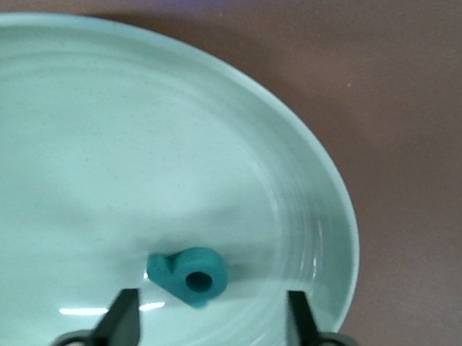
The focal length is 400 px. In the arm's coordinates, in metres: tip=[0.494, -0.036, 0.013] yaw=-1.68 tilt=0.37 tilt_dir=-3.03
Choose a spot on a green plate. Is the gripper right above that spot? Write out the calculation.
Green plate: at (35, 122)
Where the gripper would land: (214, 297)
Gap right in the image ≈ -0.058 m
Gap up in the image ≈ 0.080 m
Image right, in the arm's axes = (cos(yaw), sin(yaw)) = (cos(-1.68), sin(-1.68)) = (-0.109, -0.994)
Image up, in the arm's axes = (-sin(yaw), cos(yaw)) = (0.994, -0.109)
Move = gap right × image right + gap up × image up = -0.058 × (-0.109, -0.994) + 0.080 × (0.994, -0.109) = (0.086, 0.049) m
Goal = tip + move = (0.494, -0.036) + (0.086, 0.049) = (0.580, 0.013) m
Distance to move = √(0.086² + 0.049²) = 0.099 m
Lined up (within 0.02 m)? 0.099 ≥ 0.02, so no
